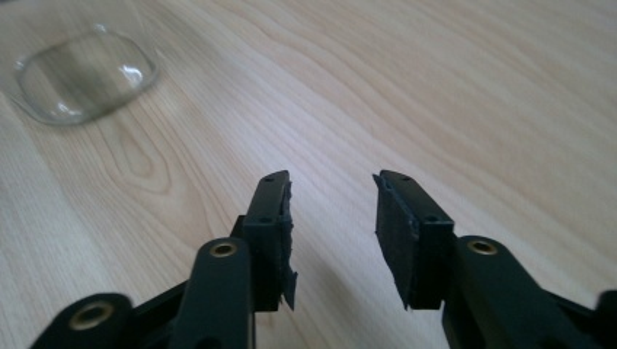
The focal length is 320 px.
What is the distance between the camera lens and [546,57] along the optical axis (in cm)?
21.6

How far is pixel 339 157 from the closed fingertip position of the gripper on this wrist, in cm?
5.5

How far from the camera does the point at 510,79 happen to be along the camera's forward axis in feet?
0.665

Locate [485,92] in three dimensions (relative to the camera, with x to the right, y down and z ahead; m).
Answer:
(0.110, -0.051, 0.195)

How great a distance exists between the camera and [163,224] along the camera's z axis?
141 mm

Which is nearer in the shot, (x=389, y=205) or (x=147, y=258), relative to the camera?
(x=389, y=205)

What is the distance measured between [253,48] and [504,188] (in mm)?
168

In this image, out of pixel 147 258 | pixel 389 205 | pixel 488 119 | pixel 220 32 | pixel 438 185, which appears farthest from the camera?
pixel 220 32

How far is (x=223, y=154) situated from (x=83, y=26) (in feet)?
0.471

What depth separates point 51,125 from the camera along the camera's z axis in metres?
0.166

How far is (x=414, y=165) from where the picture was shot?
0.165 m

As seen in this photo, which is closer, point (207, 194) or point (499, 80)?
point (207, 194)

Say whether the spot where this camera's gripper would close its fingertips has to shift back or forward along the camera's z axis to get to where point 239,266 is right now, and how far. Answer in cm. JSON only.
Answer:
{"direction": "back", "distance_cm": 5.0}

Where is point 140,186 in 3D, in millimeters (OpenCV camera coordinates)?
(-80, 6, 150)

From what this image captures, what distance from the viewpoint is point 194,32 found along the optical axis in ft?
0.693

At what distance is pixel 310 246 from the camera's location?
14.0 centimetres

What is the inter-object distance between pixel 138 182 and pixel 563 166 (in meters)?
0.219

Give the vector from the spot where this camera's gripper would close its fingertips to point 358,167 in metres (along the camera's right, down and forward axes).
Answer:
(0.017, -0.010, 0.050)

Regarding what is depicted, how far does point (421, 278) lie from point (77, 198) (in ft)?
0.496

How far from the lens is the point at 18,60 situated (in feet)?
0.614

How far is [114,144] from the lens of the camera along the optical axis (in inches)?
6.35

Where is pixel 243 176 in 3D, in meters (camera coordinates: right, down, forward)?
(-0.032, 0.001, 0.156)

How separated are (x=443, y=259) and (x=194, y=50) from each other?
0.194 metres

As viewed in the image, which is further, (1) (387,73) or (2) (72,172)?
(1) (387,73)

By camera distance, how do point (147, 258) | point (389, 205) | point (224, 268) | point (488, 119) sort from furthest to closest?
point (488, 119) → point (147, 258) → point (389, 205) → point (224, 268)

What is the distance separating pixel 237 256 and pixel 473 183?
13.8 cm

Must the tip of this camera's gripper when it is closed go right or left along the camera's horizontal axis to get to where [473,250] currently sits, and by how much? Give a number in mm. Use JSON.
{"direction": "right", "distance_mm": 26}
